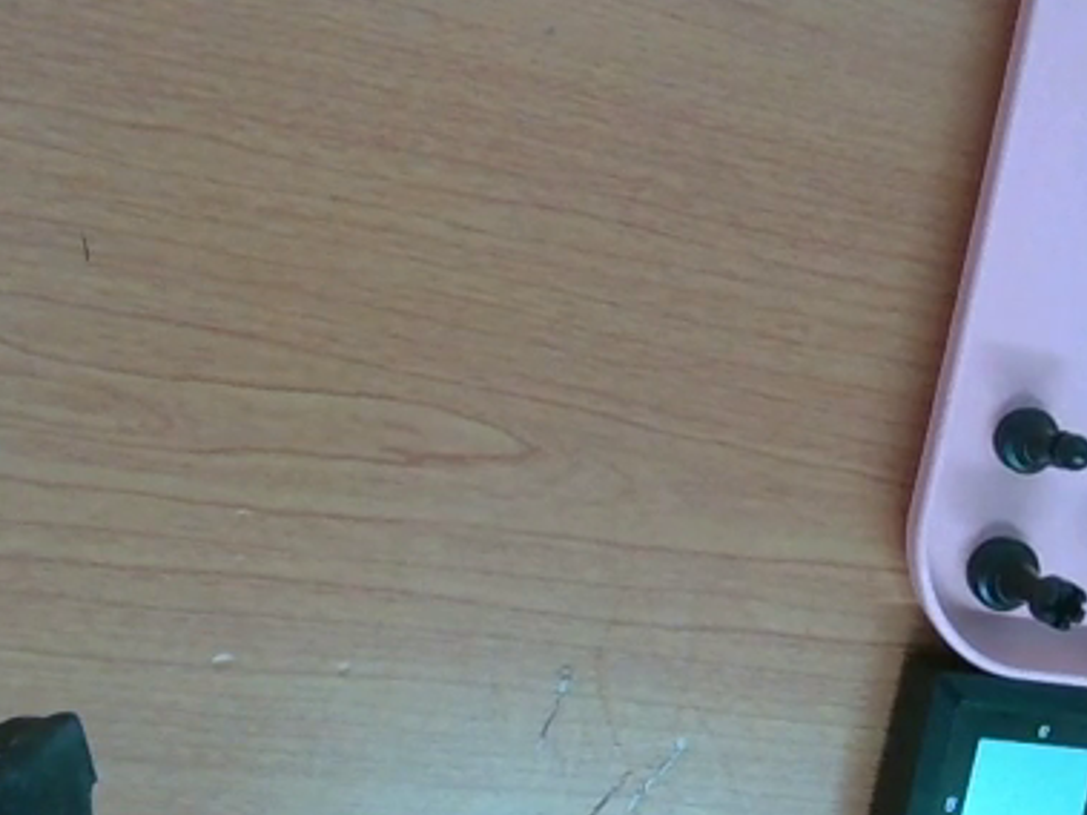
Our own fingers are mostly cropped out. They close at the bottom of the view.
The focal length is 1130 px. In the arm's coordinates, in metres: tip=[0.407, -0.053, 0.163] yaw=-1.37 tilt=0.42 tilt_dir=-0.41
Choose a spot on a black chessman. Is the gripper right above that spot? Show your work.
Black chessman: pixel (1005, 578)
Where the gripper would land: (436, 482)
Error right in the picture ≈ 0.130 m
Error up in the picture ≈ -0.028 m
Picture right, in the arm's axes = (cos(yaw), sin(yaw)) = (cos(-1.37), sin(-1.37)) = (0.199, -0.980)
Picture up, in the arm's axes = (-sin(yaw), cos(yaw)) = (0.980, 0.199)
Move = error right · picture right + error up · picture up = 0.130 · (0.199, -0.980) + (-0.028) · (0.980, 0.199) = (-0.002, -0.133) m
Target = tip + move = (0.407, -0.053) + (-0.002, -0.133) = (0.405, -0.186) m
Length of the move = √((-0.002)² + (-0.133)²) = 0.133 m
Lined up (within 0.02 m)? 0.133 ≥ 0.02, so no
